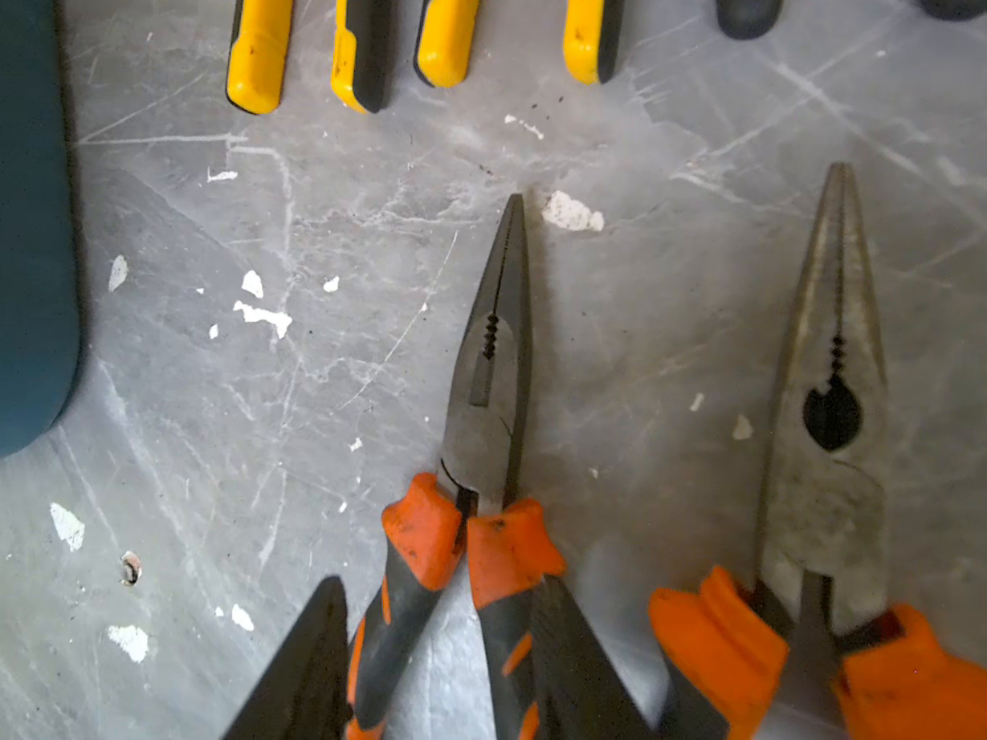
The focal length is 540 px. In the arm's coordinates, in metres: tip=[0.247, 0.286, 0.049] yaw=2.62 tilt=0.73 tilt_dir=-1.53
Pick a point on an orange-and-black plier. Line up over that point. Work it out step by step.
Orange-and-black plier: pixel (436, 527)
Going straight down, the gripper lands at: (480, 565)
Offset right in the picture ≈ -0.011 m
Offset up in the picture ≈ 0.007 m
Picture right, in the arm's axes = (cos(yaw), sin(yaw)) = (cos(2.62), sin(2.62)) = (-0.867, 0.498)
Picture up, in the arm's axes = (-sin(yaw), cos(yaw)) = (-0.498, -0.867)
Move = offset right × picture right + offset up × picture up = -0.011 × (-0.867, 0.498) + 0.007 × (-0.498, -0.867) = (0.006, -0.012) m
Target = tip + move = (0.247, 0.286) + (0.006, -0.012) = (0.253, 0.274) m
Length of the move = √(0.006² + (-0.012)²) = 0.013 m
Lined up to begin with (within 0.02 m)? 0.013 < 0.02, so yes
